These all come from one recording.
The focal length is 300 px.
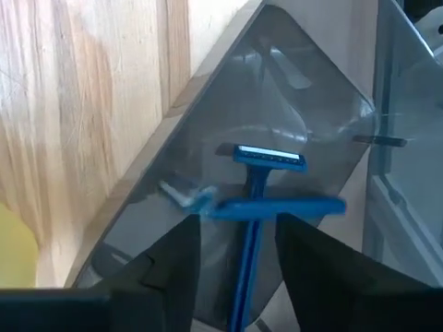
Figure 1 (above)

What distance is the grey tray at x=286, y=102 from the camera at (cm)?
roughly 17.9 cm
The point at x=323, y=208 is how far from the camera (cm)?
roughly 18.9 cm
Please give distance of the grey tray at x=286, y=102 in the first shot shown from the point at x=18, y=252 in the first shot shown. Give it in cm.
roughly 15.3 cm
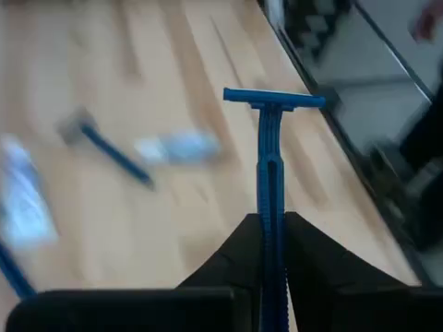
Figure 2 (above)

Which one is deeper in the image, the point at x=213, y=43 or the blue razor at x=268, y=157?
the point at x=213, y=43
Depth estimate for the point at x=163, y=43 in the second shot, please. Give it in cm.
roughly 45.7 cm
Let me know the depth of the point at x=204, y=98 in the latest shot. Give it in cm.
roughly 40.7 cm
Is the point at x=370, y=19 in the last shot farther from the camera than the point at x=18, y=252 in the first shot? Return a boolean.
true
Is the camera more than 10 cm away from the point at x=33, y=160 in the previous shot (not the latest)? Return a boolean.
true
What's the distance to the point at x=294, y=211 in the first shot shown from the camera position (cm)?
roughly 17.7 cm
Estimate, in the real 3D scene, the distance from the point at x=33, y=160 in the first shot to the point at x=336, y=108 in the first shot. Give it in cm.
roughly 17.5 cm
